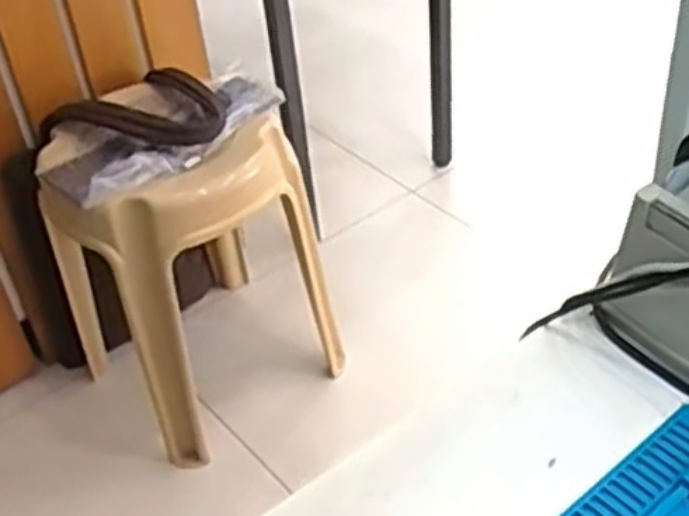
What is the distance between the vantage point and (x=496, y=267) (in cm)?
175.6

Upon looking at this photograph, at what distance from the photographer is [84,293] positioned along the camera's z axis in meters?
1.49

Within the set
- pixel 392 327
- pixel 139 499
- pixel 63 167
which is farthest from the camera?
pixel 392 327

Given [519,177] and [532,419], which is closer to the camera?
[532,419]

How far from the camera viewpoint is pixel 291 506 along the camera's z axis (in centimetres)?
46.4

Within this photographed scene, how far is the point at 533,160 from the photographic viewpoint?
1965mm

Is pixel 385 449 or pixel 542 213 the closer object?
pixel 385 449

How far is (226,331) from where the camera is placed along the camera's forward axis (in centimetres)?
165.7

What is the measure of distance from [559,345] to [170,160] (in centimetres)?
77.2

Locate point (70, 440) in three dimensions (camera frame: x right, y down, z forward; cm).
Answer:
(-42.1, 28.2, 151.7)

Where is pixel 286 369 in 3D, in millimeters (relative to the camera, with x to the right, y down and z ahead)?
(-93, 180, 1577)

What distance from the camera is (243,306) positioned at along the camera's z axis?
167.8 centimetres

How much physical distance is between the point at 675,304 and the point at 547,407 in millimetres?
83

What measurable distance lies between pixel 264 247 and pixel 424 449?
1.30 meters

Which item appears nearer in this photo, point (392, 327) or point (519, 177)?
point (392, 327)

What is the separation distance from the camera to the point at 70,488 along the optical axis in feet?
4.78

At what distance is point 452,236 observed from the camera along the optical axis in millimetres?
1796

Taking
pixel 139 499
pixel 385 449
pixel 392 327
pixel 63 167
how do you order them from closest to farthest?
pixel 385 449
pixel 63 167
pixel 139 499
pixel 392 327

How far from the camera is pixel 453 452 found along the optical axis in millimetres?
482

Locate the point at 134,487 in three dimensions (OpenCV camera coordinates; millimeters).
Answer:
(-312, 340, 1456)

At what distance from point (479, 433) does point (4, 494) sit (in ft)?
3.81

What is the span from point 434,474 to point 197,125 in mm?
886

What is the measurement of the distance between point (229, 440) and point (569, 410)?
3.343 ft
